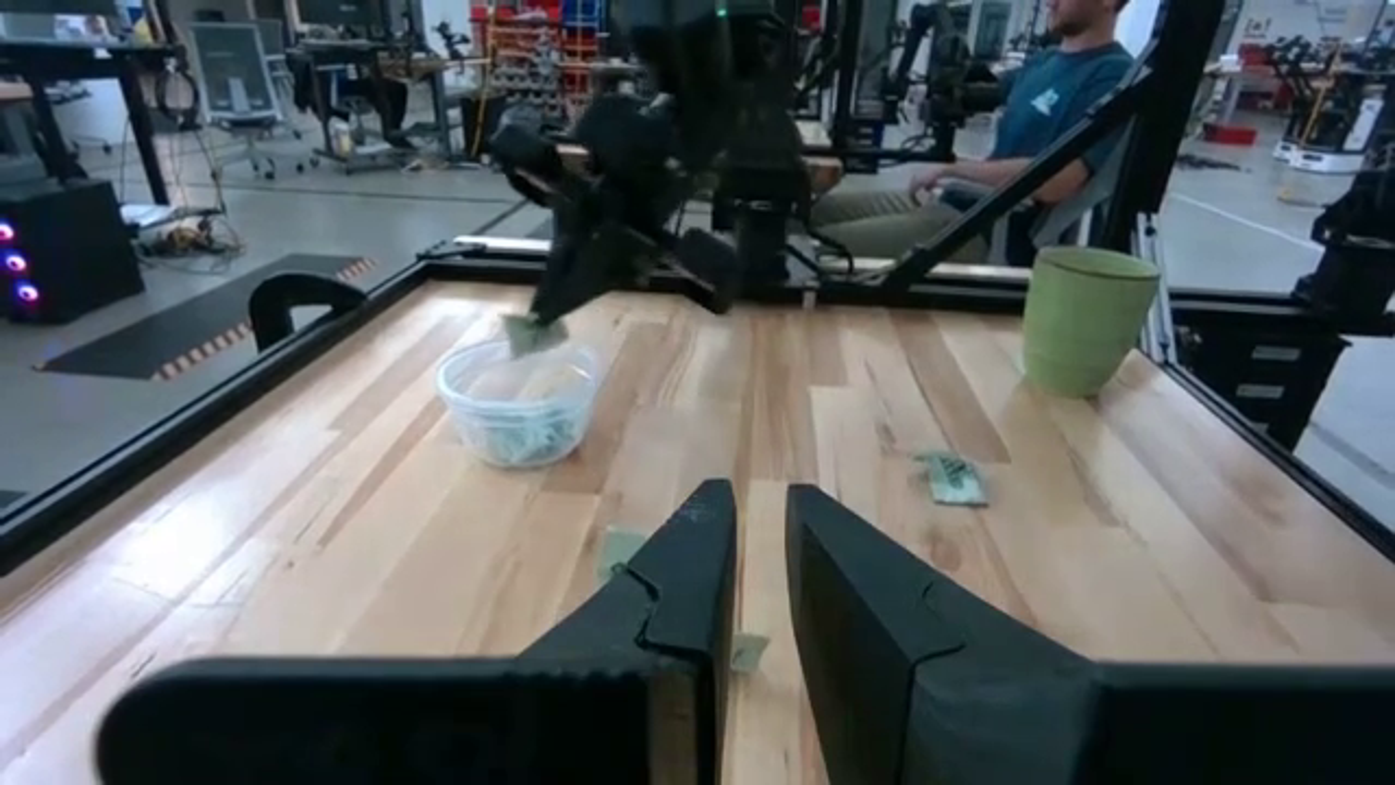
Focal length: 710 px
What's the end-to-end length of the cup? A rough figure will do. Answer: 120 mm.
